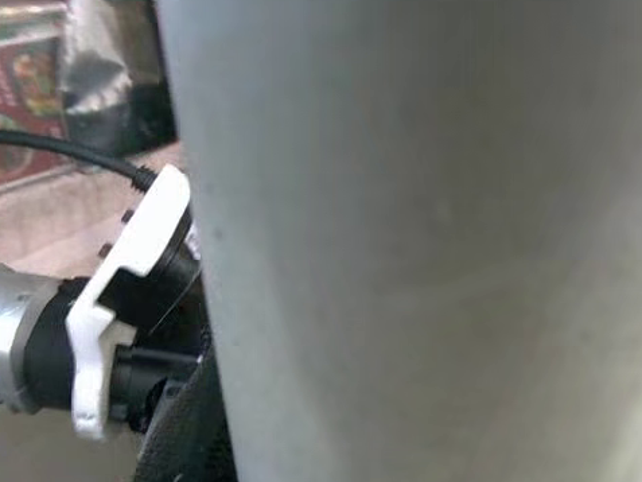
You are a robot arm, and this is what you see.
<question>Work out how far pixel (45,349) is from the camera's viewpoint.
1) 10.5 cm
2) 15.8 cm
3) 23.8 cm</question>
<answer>3)</answer>
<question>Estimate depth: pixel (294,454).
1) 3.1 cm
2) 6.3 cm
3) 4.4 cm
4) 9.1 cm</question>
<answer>2)</answer>
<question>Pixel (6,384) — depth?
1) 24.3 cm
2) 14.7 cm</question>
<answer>1)</answer>
